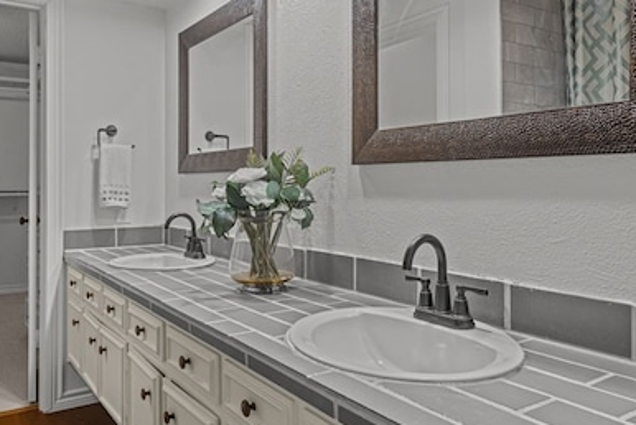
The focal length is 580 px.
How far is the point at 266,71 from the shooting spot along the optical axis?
2117 millimetres

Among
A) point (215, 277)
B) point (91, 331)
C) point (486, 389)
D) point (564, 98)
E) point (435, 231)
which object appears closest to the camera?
point (486, 389)

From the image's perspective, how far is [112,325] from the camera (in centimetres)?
210

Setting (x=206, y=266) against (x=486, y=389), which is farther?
(x=206, y=266)

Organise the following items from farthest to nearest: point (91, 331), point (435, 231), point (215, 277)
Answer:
point (91, 331) > point (215, 277) > point (435, 231)

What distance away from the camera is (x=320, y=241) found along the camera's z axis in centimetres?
184

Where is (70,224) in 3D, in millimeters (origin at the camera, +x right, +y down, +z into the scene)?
(-1205, 57, 2795)

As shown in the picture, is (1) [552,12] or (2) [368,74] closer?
(1) [552,12]

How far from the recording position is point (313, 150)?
189 centimetres

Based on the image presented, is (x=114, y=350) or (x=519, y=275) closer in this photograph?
(x=519, y=275)

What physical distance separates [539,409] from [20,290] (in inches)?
231

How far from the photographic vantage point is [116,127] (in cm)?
288

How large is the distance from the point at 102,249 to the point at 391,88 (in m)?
1.89

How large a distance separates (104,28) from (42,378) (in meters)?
1.74

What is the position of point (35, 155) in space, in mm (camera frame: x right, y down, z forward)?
(-1478, -300, 2988)

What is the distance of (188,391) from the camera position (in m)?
1.52

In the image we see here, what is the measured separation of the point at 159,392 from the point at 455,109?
1.16 metres

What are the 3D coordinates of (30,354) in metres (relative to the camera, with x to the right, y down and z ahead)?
(-1.46, 0.72, 2.96)

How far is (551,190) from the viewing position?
1.16 metres

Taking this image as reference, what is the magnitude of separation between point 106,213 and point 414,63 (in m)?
1.97

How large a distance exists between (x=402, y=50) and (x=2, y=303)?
497 cm

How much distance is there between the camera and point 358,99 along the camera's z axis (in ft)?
5.39

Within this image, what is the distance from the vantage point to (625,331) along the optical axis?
3.41 ft
